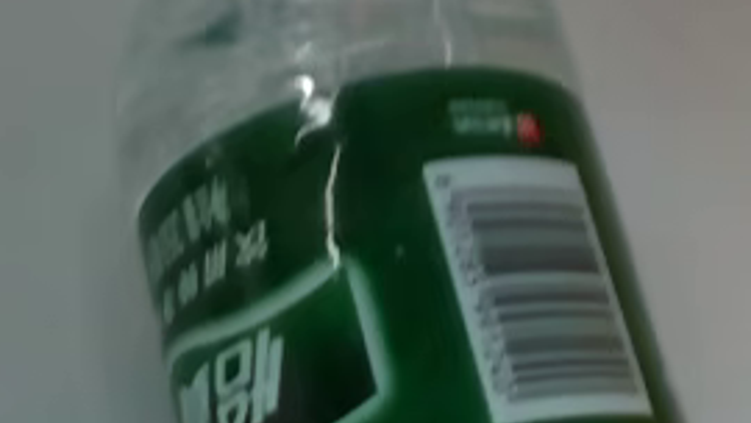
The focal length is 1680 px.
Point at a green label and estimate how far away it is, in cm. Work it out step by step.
Pixel: (413, 349)
Edge pixels: (170, 381), (630, 271)
Size in the image = √((630 − 170)² + (381 − 271)²) = 473 px
True size ≈ 5.4 cm
Depth = focal length × true size / size in the image = 1680 × 5.4 / 473 = 19.2 cm
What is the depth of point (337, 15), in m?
0.196
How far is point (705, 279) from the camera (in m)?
0.248
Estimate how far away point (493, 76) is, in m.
0.191
